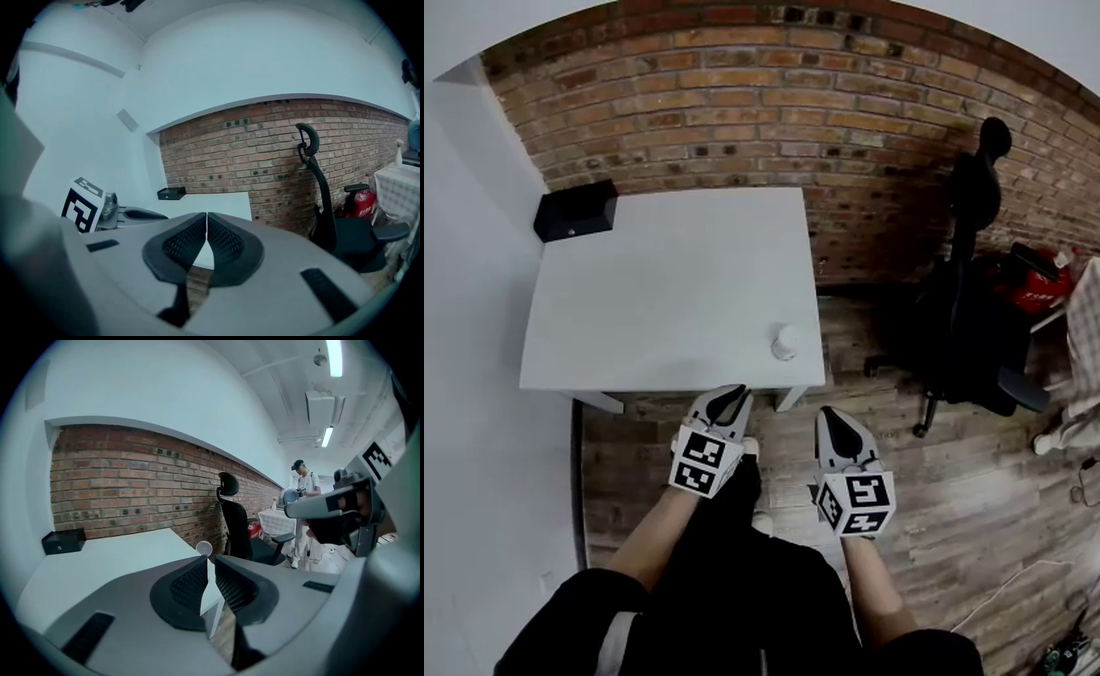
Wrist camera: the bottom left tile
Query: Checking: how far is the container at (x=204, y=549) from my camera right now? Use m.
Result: I'd say 0.331 meters.
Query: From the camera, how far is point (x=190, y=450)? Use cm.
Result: About 74.8 centimeters.
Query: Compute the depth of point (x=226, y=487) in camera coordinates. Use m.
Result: The camera is 0.752 meters from point (x=226, y=487).
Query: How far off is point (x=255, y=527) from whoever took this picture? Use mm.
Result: The camera is 1458 millimeters from point (x=255, y=527).
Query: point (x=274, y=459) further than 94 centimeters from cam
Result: yep
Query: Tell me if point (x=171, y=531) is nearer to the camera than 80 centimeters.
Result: yep
